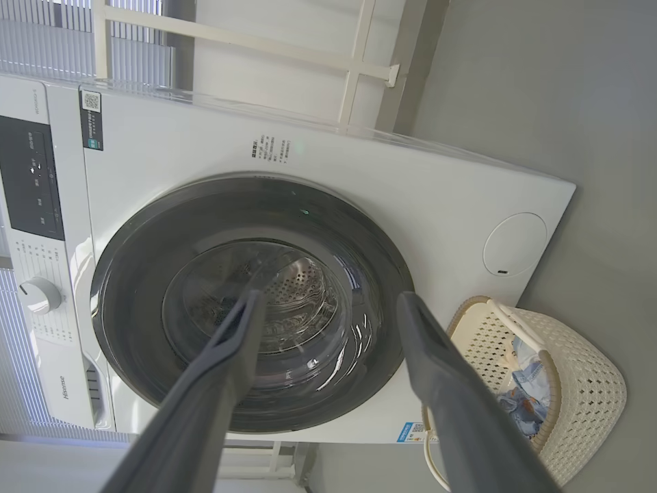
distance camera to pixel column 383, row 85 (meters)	1.195
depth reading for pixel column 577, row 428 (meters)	0.384
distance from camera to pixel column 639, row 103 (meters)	0.440
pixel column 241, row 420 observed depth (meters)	0.567
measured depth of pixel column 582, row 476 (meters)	0.450
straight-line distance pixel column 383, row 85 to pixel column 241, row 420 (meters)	1.118
